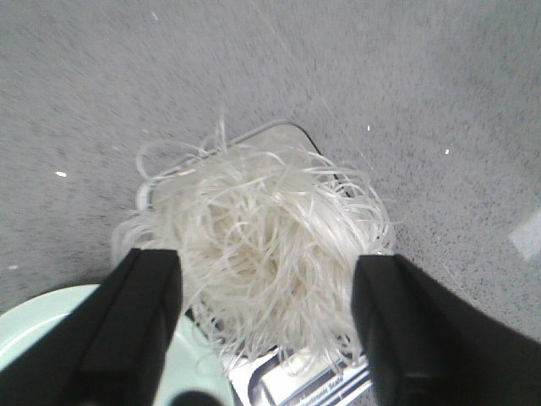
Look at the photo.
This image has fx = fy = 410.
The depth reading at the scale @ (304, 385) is 10.8 in.
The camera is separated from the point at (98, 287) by 3.6 in.
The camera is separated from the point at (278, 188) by 9.4 in.
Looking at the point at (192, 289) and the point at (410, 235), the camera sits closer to the point at (192, 289).
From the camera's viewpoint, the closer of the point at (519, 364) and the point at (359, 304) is the point at (519, 364).
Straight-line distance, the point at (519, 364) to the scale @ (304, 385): 9.2 in.
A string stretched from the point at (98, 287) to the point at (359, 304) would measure 2.4 in.
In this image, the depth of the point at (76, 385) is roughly 2.7 in.
